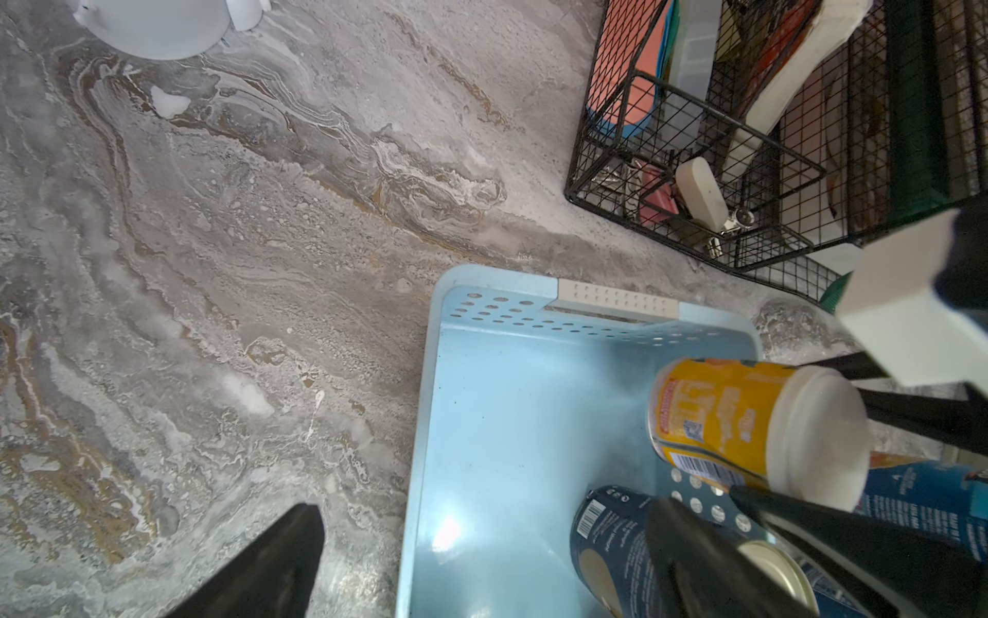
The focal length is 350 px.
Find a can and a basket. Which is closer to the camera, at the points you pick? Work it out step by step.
Can: pixel (746, 421), depth ≈ 15.3 cm
Basket: pixel (872, 151), depth ≈ 26.7 cm
Depths: 15.3 < 26.7
Answer: can
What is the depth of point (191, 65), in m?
0.22
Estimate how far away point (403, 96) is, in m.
0.26
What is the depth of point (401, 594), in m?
0.14
